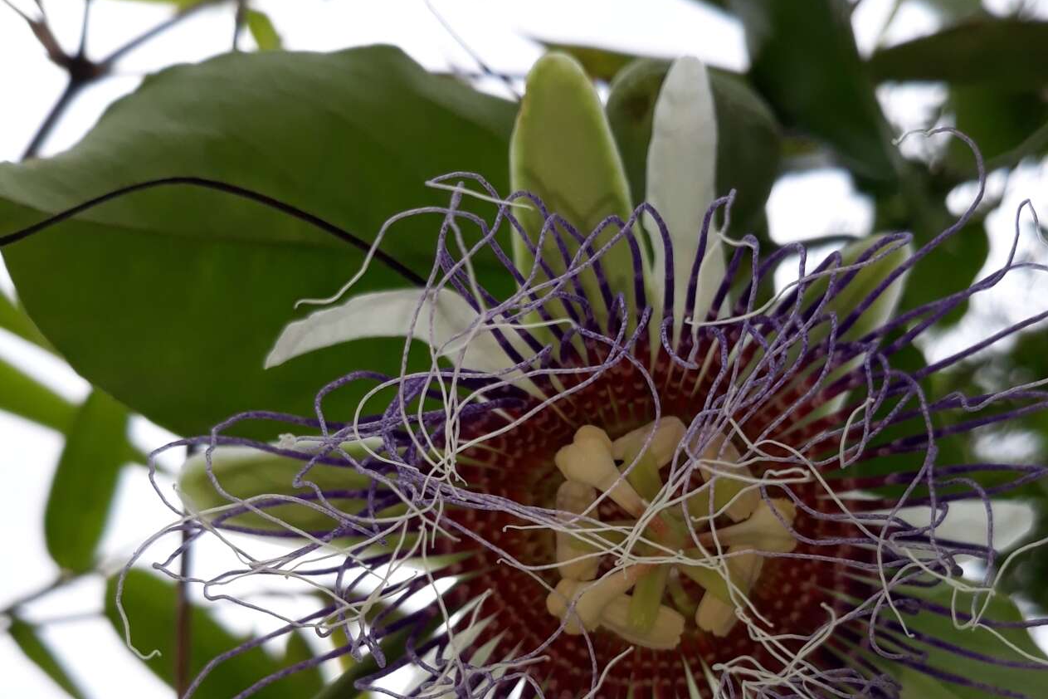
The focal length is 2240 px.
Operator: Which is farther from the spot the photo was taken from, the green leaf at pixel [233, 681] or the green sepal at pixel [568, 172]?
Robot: the green leaf
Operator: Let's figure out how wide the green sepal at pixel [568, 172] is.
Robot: approx. 1 cm
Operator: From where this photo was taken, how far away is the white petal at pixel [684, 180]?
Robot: approx. 22 cm
